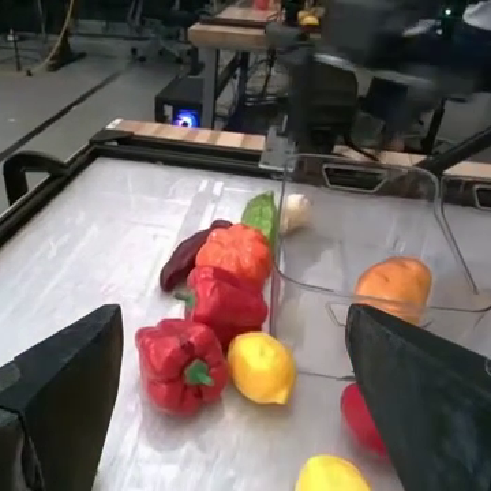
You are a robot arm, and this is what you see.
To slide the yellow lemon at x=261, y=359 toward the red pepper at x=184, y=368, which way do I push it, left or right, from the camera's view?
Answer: Left
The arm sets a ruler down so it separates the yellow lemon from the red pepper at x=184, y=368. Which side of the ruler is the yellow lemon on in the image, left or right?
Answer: Right
